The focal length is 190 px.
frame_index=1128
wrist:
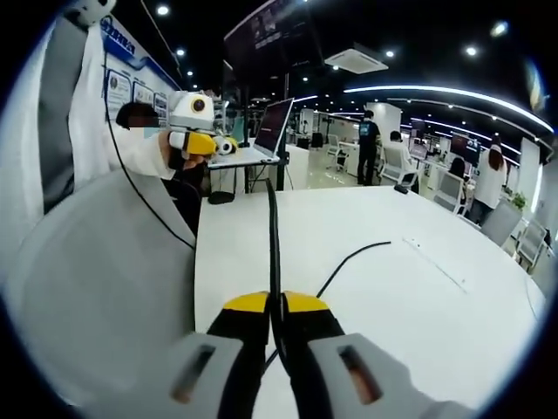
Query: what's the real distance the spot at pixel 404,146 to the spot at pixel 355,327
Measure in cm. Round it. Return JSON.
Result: {"result_cm": 266}
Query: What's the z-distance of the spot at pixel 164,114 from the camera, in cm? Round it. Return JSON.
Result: {"result_cm": 272}
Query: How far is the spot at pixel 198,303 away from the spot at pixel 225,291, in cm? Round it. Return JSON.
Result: {"result_cm": 6}
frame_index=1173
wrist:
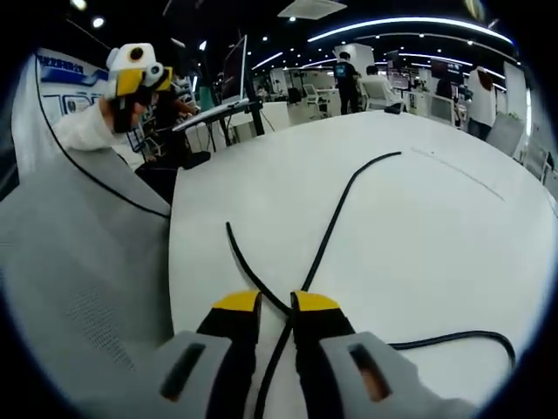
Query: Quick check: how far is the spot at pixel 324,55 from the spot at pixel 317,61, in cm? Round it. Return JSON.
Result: {"result_cm": 34}
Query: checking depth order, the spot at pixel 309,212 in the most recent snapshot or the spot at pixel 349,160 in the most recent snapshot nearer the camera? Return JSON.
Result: {"result": "spot at pixel 309,212 in the most recent snapshot"}
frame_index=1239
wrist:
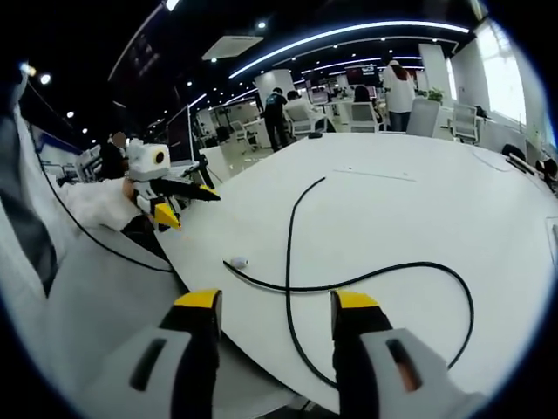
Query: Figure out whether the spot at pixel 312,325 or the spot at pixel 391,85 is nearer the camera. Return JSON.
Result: {"result": "spot at pixel 312,325"}
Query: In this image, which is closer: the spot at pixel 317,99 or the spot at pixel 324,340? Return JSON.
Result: {"result": "spot at pixel 324,340"}
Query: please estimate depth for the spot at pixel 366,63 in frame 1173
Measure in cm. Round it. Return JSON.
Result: {"result_cm": 364}
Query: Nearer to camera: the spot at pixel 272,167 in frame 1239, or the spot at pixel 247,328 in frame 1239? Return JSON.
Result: {"result": "spot at pixel 247,328 in frame 1239"}
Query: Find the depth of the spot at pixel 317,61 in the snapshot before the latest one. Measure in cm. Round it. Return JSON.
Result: {"result_cm": 412}
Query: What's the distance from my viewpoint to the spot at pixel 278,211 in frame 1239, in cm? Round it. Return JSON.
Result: {"result_cm": 49}
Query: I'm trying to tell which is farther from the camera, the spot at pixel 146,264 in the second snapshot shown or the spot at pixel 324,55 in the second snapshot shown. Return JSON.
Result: {"result": "spot at pixel 324,55 in the second snapshot shown"}
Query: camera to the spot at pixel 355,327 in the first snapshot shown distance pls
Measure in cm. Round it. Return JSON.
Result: {"result_cm": 23}
